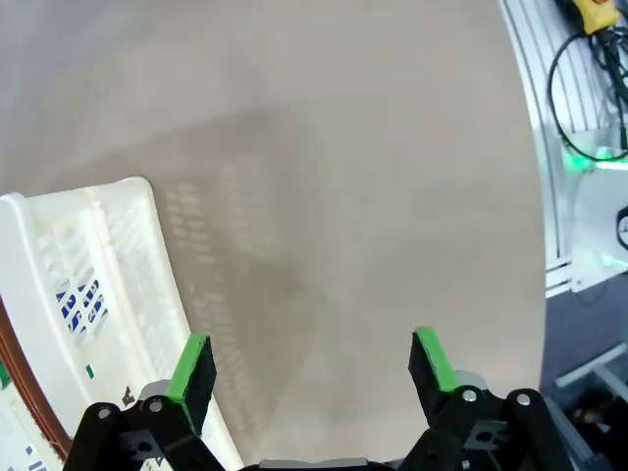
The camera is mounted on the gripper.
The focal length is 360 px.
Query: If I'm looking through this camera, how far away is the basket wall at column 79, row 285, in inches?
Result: 7.6 inches
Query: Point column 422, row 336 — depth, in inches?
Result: 4.9 inches
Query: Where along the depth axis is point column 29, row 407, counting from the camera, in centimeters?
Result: 12.8 centimeters
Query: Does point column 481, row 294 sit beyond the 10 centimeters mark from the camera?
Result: Yes
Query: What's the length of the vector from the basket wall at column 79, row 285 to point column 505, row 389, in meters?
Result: 0.427 meters
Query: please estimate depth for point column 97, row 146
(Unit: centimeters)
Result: 29.9 centimeters
